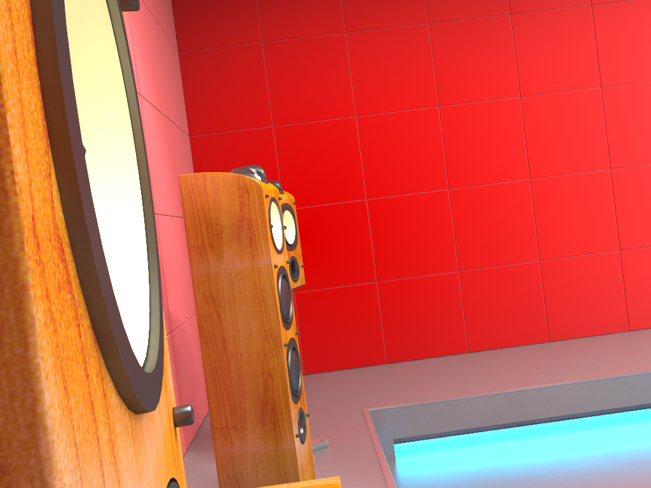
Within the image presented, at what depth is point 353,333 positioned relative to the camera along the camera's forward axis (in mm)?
3390

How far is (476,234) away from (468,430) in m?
1.17

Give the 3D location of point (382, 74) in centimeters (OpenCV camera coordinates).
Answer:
(34, -102, 337)

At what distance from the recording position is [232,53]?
3.34m

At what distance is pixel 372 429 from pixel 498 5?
102 inches

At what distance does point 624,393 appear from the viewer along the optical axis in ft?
8.65

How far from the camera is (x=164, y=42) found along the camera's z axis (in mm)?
2959

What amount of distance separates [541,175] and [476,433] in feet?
5.22

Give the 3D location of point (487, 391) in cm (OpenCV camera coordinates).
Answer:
(76, 69, 263)

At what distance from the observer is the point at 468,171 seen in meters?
3.40

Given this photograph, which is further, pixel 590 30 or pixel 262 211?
pixel 590 30

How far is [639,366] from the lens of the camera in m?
2.74

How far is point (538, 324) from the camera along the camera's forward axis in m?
3.43

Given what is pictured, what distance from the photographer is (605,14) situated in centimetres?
341

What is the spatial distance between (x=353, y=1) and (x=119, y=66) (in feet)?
11.2

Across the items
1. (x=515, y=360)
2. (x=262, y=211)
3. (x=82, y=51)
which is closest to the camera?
(x=82, y=51)

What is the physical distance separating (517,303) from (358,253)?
1010mm

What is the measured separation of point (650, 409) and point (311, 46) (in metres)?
2.69

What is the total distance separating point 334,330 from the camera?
339 cm

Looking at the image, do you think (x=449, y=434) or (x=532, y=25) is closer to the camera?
(x=449, y=434)

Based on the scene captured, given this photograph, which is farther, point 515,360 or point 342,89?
point 342,89

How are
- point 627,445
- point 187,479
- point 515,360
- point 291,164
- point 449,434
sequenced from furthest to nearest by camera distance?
1. point 291,164
2. point 515,360
3. point 449,434
4. point 627,445
5. point 187,479

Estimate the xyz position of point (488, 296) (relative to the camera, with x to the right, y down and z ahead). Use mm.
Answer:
(988, 318, 3416)
